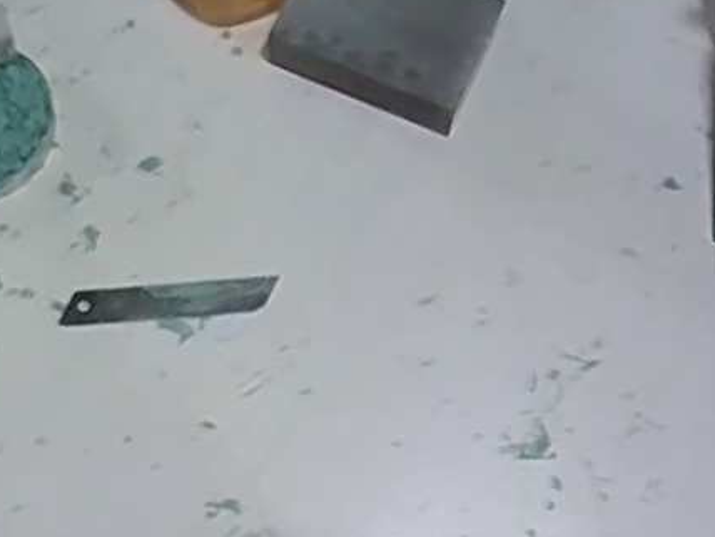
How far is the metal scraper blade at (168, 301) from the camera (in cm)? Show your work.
Opposite edges: (63, 309), (270, 295)
Physical size ~ 9.8 cm
Apparent size = sqrt((270 - 63)**2 + (309 - 295)**2) = 207 px
Focal length ~ 1000 px
Distance = focal length * physical size / apparent size = 1000 * 9.8 / 207 = 47.3 cm
